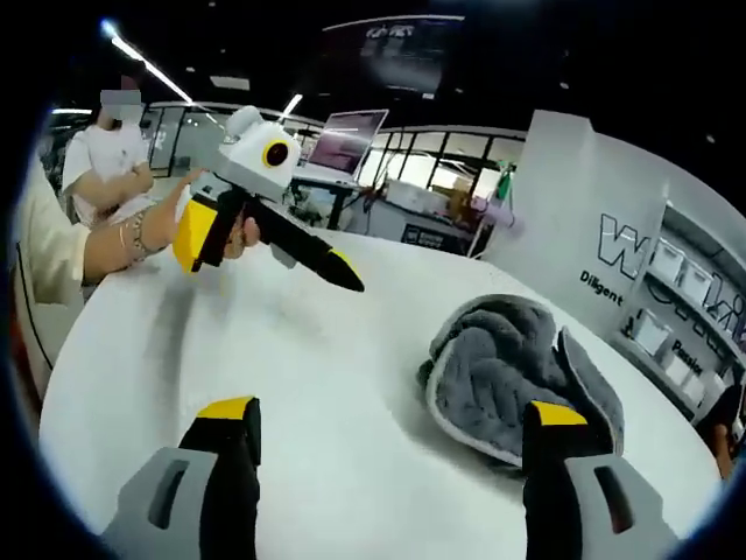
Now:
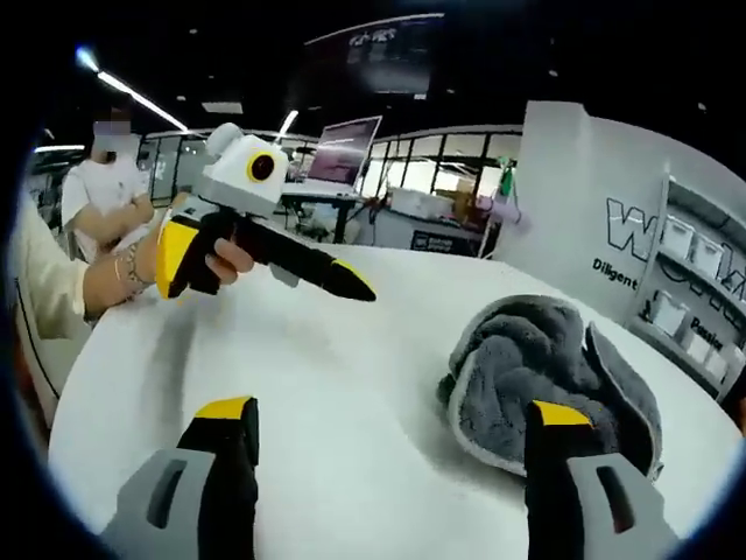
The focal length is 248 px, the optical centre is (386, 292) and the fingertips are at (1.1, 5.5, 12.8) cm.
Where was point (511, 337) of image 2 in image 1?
[487, 330]
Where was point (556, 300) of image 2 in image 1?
[532, 301]
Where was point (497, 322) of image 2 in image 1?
[476, 316]
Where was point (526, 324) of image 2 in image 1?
[502, 320]
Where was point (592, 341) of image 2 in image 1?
[563, 343]
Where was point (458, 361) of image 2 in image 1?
[438, 347]
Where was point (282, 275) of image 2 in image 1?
[281, 256]
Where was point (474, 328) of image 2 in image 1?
[456, 319]
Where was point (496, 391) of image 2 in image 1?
[470, 377]
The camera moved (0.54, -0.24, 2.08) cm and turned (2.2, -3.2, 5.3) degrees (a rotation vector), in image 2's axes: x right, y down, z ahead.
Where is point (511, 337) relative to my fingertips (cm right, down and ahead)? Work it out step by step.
In image 1: (487, 330)
Lens distortion: small
Corrected for the turn = (487, 330) rotated by (-2.2, 3.2, -5.3) degrees = (508, 330)
Shift in y = 330 - 337 = -7 px, too small to triangulate
Depth ≈ 16.5 cm
Right of the camera ≈ 9.3 cm
Down from the camera ≈ 3.4 cm
Offset = (right, down, depth) - fingertips = (9.3, 3.4, 16.5) - (1.1, 5.5, 12.8) = (8.2, -2.1, 3.7) cm
Between the fingers? no
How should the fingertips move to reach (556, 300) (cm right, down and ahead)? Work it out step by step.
In image 1: (532, 301)
Lens distortion: too large to triangulate
Depth ≈ 17.1 cm
Right of the camera ≈ 14.2 cm
Down from the camera ≈ 0.7 cm
Offset = (right, down, depth) - fingertips = (14.2, 0.7, 17.1) - (1.1, 5.5, 12.8) = (13.1, -4.8, 4.3) cm
Between the fingers? no
